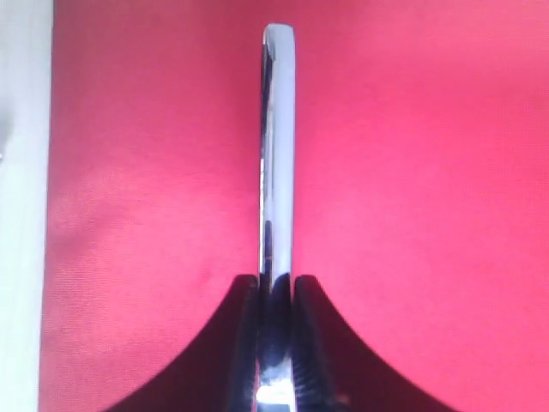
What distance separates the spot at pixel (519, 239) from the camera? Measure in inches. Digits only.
6.1

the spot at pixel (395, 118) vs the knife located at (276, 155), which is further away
spot at pixel (395, 118)

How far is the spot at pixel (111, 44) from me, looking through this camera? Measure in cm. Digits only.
15.5

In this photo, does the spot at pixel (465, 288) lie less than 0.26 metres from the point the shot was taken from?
Yes

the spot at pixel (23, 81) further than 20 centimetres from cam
No

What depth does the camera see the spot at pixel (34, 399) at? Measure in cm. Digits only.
14.7

